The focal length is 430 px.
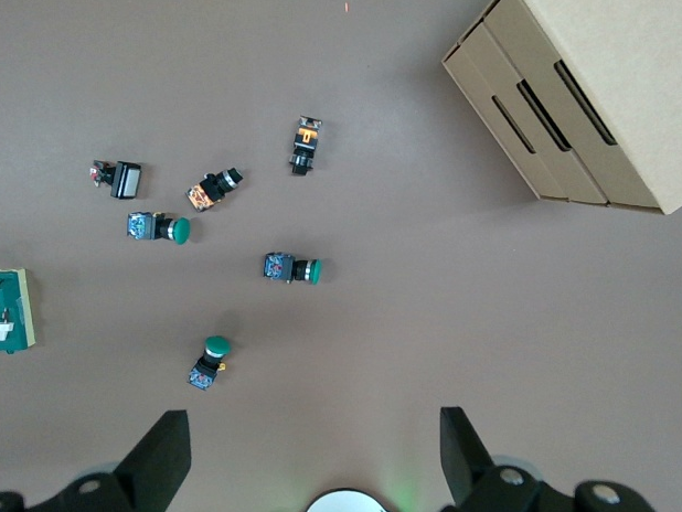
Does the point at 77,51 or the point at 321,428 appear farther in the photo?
the point at 321,428

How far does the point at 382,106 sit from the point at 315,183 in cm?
14.2

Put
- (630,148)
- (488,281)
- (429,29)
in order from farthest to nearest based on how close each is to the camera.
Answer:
(488,281), (429,29), (630,148)

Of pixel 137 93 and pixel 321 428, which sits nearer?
pixel 137 93

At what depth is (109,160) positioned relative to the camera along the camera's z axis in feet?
1.996

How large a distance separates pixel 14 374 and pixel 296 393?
44.6cm

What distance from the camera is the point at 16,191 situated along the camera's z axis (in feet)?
2.024

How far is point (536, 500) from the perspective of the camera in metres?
0.097

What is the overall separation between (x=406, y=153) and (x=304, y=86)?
170mm

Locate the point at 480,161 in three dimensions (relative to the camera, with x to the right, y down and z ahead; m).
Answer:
(0.199, -0.135, 0.608)

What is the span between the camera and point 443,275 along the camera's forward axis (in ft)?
2.096

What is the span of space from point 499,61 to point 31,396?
0.821 meters

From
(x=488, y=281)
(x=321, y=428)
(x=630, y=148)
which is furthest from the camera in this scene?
(x=321, y=428)

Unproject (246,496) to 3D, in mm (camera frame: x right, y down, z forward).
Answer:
(-159, 404, 710)

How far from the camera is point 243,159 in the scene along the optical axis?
1.994ft

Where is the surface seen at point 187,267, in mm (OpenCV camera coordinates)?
(-229, 17, 637)

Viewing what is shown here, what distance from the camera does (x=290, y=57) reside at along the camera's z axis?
582 millimetres

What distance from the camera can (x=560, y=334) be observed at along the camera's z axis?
2.153 feet

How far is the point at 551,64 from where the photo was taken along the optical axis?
368mm

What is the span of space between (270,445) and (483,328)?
1.282ft

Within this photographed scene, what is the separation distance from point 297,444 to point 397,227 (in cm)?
38.7

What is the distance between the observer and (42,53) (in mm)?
582

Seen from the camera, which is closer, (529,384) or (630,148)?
(630,148)
